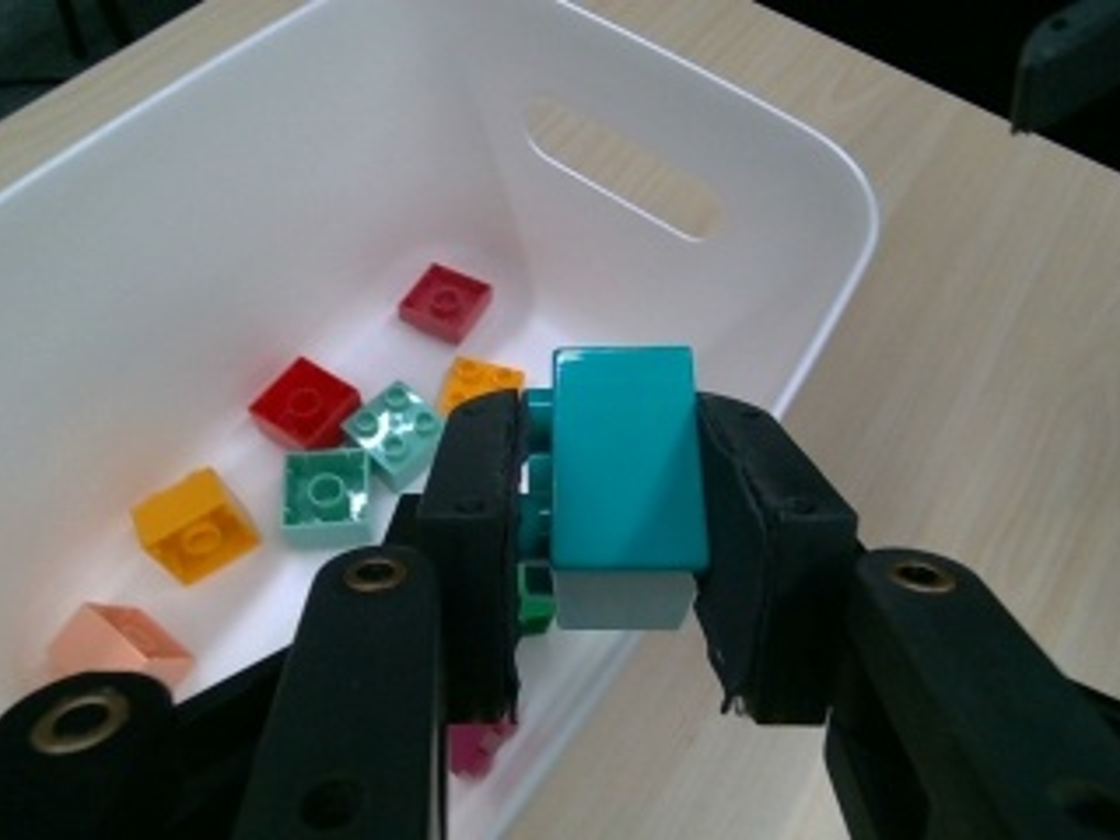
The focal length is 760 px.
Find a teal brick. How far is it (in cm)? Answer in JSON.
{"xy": [624, 449], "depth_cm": 9.0}
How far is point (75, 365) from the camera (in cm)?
22.1
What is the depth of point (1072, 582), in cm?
31.8
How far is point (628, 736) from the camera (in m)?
0.276
